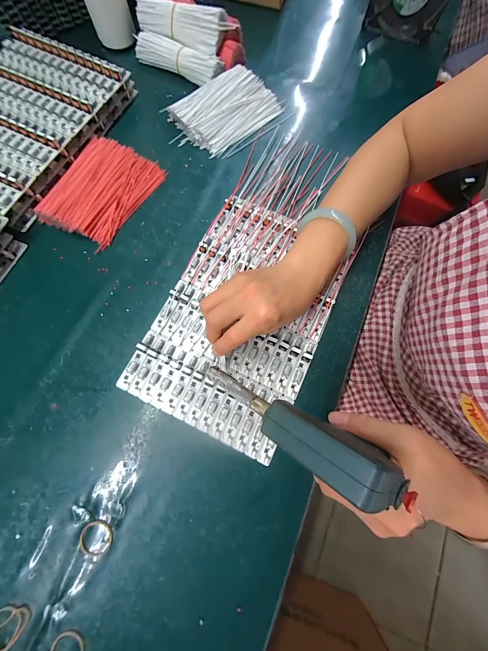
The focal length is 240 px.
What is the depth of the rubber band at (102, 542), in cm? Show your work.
Edge pixels: (96, 519), (96, 556)
Physical size ≈ 3.7 cm
Size in the image = 556 - 519 = 37 px
Depth = focal length × physical size / size in the image = 240 × 3.7 / 37 = 24.0 cm
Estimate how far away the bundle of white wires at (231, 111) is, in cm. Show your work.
Edge pixels: (181, 143), (269, 89)
Physical size ≈ 16.1 cm
Size in the image = √((269 - 181)² + (143 - 89)²) = 103 px
Depth = focal length × physical size / size in the image = 240 × 16.1 / 103 = 37.5 cm
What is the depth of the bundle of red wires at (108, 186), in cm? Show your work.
Edge pixels: (131, 148), (63, 230)
Physical size ≈ 14.8 cm
Size in the image = √((131 - 63)² + (230 - 148)²) = 107 px
Depth = focal length × physical size / size in the image = 240 × 14.8 / 107 = 33.2 cm
